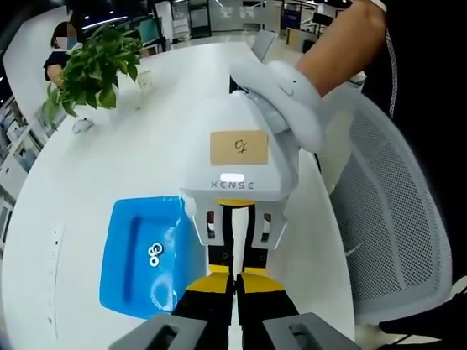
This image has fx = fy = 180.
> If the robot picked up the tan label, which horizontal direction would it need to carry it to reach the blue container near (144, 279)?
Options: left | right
left
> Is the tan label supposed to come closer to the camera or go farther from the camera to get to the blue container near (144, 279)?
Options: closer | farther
farther
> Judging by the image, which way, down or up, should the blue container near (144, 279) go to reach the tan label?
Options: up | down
up
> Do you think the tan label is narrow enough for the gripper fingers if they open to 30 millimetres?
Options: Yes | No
Yes
